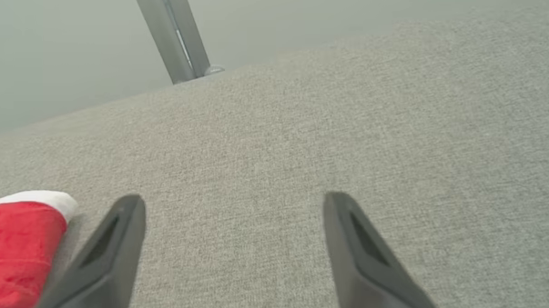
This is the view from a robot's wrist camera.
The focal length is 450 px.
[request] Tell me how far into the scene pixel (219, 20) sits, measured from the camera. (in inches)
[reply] 27.7in.
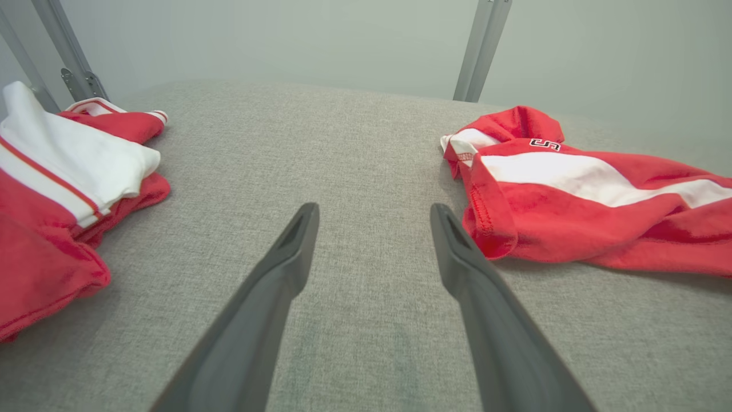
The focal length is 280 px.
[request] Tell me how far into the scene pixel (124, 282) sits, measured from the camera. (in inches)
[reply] 6.2in.
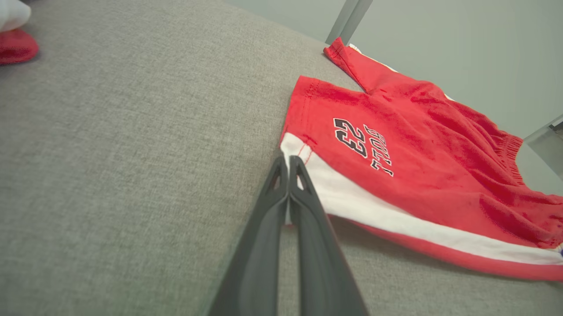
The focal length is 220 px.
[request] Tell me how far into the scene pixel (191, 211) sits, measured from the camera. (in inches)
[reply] 4.4in.
